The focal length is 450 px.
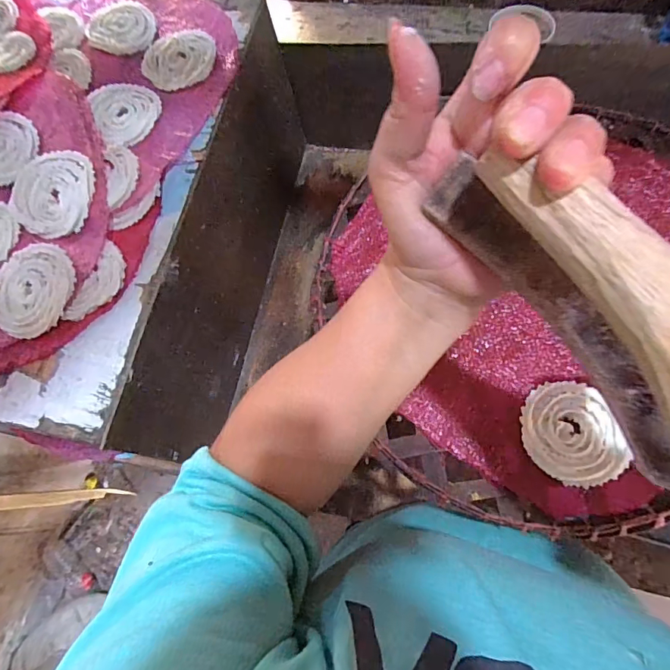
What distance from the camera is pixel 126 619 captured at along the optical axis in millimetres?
196

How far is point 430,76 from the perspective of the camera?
0.162m

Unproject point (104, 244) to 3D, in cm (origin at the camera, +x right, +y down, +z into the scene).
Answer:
(-21.4, -8.4, 41.6)

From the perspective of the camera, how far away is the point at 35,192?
16.83 inches

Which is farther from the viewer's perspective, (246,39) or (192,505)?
(246,39)

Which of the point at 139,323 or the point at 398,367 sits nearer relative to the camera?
the point at 398,367

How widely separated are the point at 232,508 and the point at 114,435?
0.182 metres

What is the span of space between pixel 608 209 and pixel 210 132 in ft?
1.368

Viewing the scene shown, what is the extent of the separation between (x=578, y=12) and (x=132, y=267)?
0.663m

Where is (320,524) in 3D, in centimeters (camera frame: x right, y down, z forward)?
(-1.7, 23.0, 54.1)

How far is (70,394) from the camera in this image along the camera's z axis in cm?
38.0

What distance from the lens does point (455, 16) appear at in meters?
0.652

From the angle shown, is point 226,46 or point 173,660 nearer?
point 173,660

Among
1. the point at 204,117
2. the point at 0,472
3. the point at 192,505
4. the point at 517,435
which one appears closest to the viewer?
the point at 192,505

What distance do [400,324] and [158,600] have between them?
170mm

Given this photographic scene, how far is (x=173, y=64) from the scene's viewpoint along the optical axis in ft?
1.580

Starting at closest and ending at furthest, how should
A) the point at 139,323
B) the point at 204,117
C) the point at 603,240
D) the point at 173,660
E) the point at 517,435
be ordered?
the point at 603,240
the point at 173,660
the point at 517,435
the point at 139,323
the point at 204,117

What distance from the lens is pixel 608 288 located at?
0.146m

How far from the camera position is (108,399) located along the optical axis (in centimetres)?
37.5

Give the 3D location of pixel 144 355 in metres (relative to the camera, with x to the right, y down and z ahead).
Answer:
(-0.168, 0.018, 0.394)

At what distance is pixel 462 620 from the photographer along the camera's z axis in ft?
0.752

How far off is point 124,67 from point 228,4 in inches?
5.43

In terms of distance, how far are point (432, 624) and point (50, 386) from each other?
35.0cm
